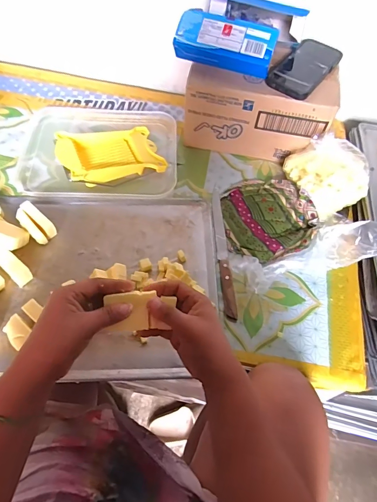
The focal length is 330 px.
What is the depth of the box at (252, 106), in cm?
68.6
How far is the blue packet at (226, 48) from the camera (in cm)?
59.7
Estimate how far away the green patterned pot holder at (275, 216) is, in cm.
62.1
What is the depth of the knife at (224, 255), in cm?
59.6
